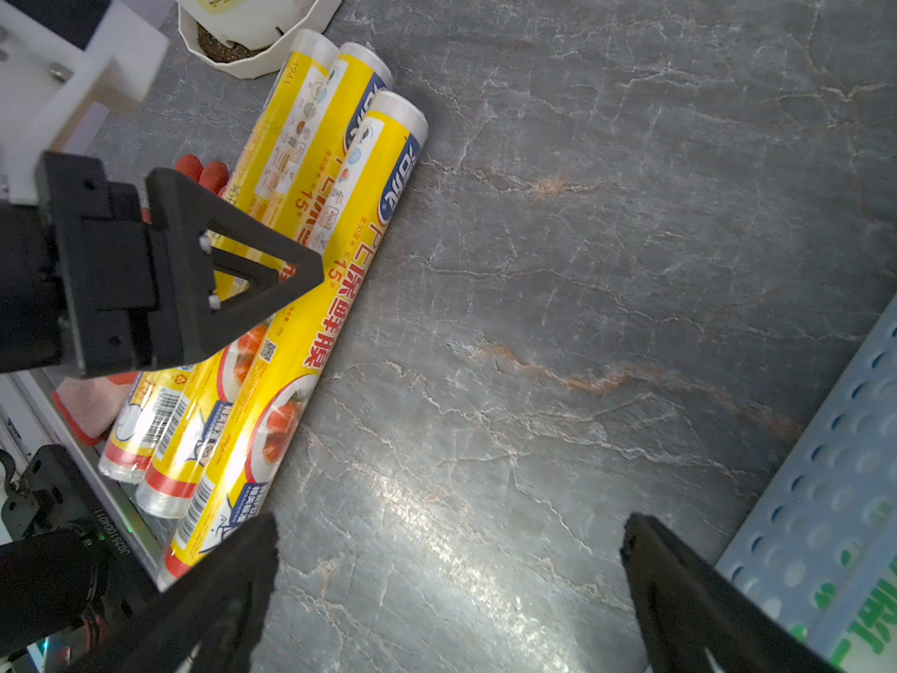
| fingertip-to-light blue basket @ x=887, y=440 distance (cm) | 15.3 |
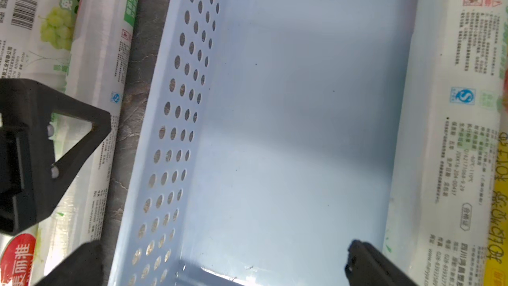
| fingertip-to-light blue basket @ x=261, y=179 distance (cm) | 12.6 |
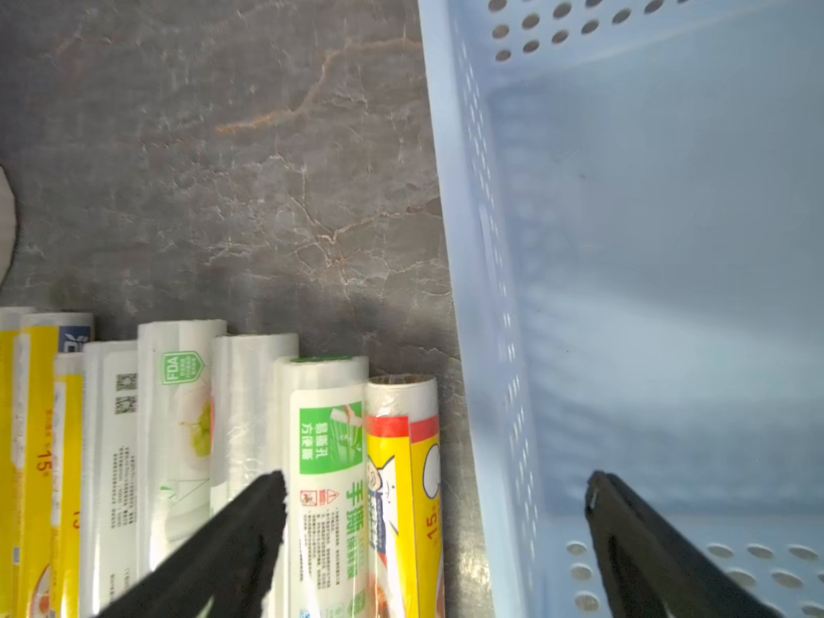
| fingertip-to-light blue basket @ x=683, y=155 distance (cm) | 19.5 |
